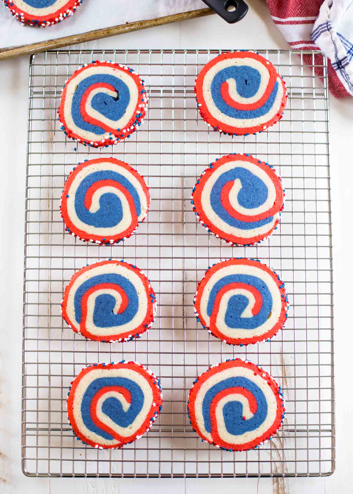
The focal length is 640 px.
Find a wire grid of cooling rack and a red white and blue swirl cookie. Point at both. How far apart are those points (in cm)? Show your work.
Wire grid of cooling rack: at (182, 272), depth ≈ 61.6 cm
Red white and blue swirl cookie: at (114, 403), depth ≈ 57.0 cm
Offset across the image ≈ 13.1 cm
Depth offset = 61.6 − 57.0 = 4.6 cm
Distance = √(offset across the image² + depth offset²) = √(13.1² + 4.6²) = 13.9 cm
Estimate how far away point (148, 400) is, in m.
0.57
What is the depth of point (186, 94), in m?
0.62
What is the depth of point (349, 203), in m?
0.63
